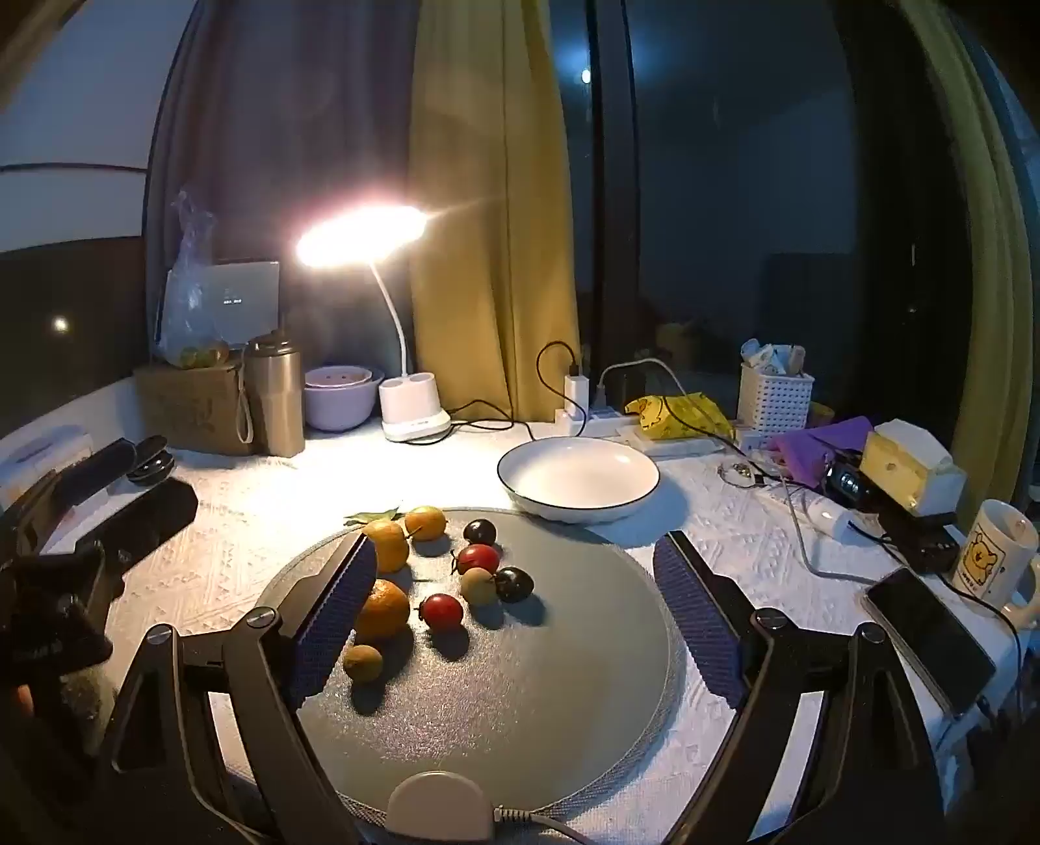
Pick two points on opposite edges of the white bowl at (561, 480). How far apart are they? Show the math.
Real span ≈ 17.3 cm
Edge pixels: (500, 480), (659, 480)
Span in the image = 659 - 500 = 159 px
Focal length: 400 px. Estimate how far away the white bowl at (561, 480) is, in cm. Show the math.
Distance from the camera = focal length × real span / span in the image = 400 × 17.3 / 159 = 43.5 cm
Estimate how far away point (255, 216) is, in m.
0.523
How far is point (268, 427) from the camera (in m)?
0.471
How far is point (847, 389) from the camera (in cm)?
75.2
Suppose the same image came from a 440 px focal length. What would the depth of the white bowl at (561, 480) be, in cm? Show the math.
Distance from the camera = focal length × real span / span in the image = 440 × 17.3 / 159 = 47.9 cm
